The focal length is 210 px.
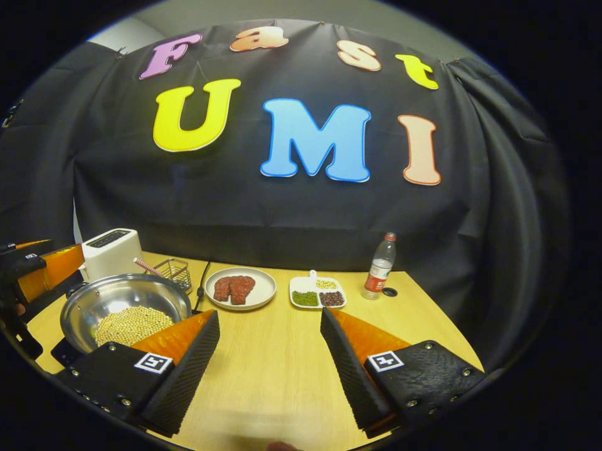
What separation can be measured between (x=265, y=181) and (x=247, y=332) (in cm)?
49.1

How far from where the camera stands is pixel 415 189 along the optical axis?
2.108 feet

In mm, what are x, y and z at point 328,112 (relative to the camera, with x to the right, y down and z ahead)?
(106, -422, 569)

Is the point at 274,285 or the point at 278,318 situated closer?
the point at 278,318

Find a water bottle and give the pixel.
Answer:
[380, 266]

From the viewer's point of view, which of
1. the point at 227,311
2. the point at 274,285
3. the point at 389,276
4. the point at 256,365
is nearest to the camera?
the point at 256,365

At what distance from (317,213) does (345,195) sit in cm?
11.4

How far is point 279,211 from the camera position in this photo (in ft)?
2.11

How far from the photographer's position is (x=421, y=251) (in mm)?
708

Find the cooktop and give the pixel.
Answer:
[59, 352]

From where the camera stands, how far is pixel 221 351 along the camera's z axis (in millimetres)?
320

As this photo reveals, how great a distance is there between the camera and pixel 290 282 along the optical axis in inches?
23.78

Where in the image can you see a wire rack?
(174, 270)

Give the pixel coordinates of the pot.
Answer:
[113, 290]

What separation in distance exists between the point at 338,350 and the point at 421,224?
73.4 centimetres

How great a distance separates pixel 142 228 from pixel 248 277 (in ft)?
1.64

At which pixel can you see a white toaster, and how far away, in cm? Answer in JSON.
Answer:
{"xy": [110, 252], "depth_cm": 34.2}

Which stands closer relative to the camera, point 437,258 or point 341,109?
point 341,109

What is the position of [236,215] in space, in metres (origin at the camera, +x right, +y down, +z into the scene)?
(-0.213, -0.040, 0.638)

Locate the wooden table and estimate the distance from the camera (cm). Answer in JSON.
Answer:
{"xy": [273, 341], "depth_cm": 37.3}

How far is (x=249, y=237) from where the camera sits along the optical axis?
2.175 ft

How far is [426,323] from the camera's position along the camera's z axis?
429 millimetres

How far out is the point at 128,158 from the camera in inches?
20.56
